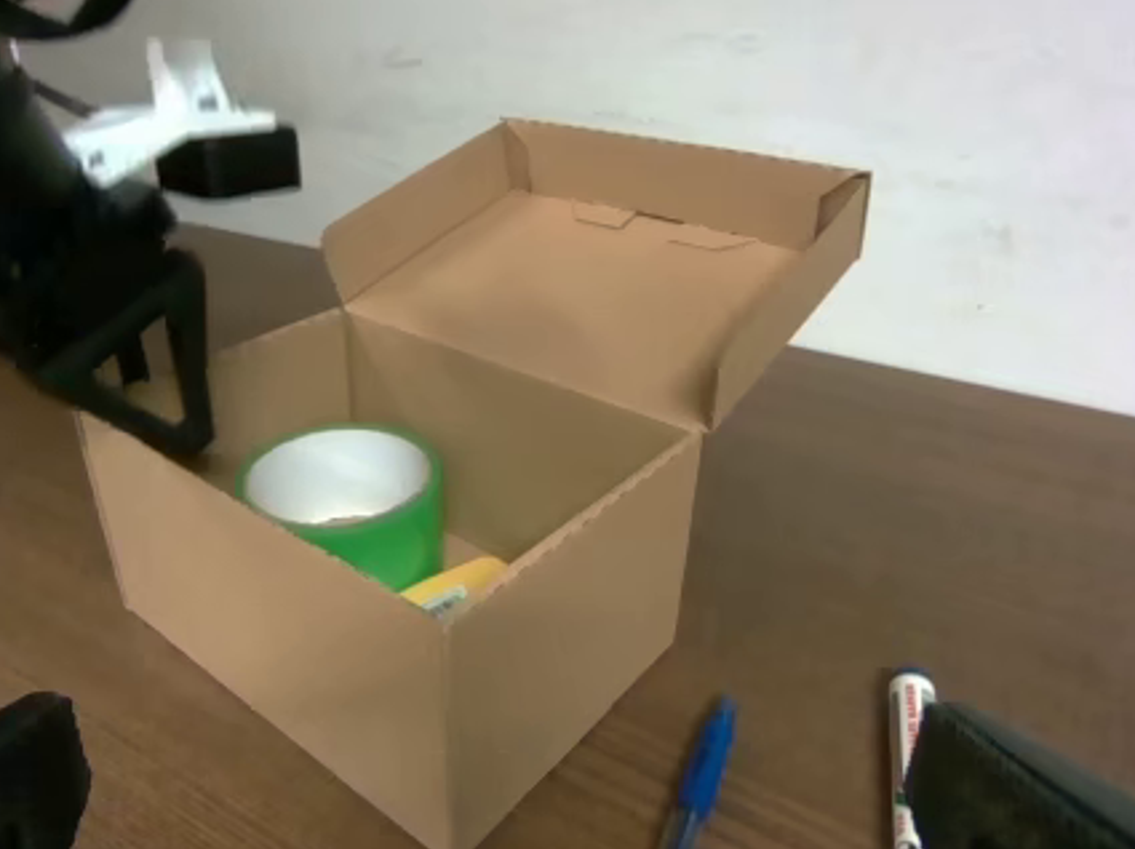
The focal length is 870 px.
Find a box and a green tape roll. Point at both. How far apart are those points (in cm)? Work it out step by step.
Box: at (588, 273), depth: about 39.5 cm
Green tape roll: at (343, 479), depth: about 37.7 cm
Gap in the image plane: about 14.2 cm
Depth gap = 39.5 - 37.7 = 1.8 cm
Total distance = sqrt(gap in the image plane^2 + depth gap^2) = sqrt(14.2^2 + 1.8^2) = 14.3 cm
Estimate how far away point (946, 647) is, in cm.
35.4
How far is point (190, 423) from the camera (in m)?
0.322
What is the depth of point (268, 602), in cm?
27.9
